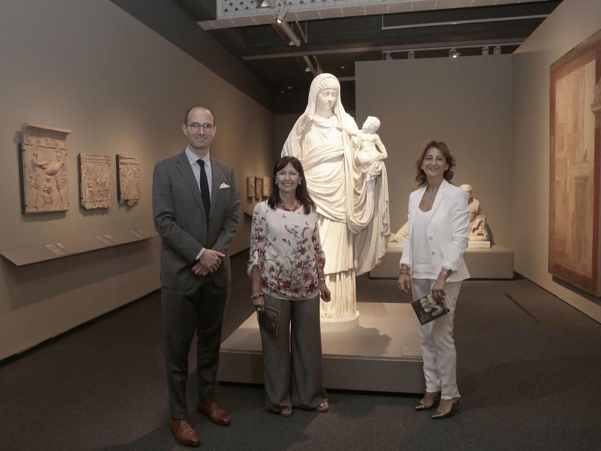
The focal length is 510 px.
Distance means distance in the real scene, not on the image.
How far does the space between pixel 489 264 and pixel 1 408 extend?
7348 millimetres

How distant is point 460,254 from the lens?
3.16 m

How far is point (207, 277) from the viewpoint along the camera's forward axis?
311 cm

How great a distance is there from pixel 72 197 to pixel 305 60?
28.6 feet

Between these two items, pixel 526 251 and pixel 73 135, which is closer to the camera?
pixel 73 135

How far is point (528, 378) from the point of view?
4.17 metres

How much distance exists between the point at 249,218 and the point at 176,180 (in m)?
10.7

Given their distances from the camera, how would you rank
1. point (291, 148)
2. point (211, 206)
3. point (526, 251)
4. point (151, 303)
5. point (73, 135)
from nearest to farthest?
point (211, 206) < point (291, 148) < point (73, 135) < point (151, 303) < point (526, 251)

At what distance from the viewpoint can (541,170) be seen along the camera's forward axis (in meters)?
8.11

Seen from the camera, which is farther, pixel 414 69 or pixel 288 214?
pixel 414 69

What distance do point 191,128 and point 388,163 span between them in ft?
25.0

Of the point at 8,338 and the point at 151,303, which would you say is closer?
the point at 8,338

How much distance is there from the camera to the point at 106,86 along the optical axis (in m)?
6.63

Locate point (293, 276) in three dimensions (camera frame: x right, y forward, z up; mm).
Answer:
(-49, 3283, -327)

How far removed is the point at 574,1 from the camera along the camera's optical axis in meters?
6.68

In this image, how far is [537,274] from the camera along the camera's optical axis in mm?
8242

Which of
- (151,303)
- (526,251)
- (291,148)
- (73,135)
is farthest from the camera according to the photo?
(526,251)

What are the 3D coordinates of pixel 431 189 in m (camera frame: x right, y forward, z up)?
(0.87, 3.38, 0.24)

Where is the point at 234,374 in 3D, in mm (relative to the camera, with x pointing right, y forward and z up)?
(-521, 4030, -1185)

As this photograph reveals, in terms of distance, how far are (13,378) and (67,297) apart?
4.84 feet

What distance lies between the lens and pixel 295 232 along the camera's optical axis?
328cm

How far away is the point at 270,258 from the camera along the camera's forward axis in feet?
10.8

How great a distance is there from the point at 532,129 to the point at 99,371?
7556mm
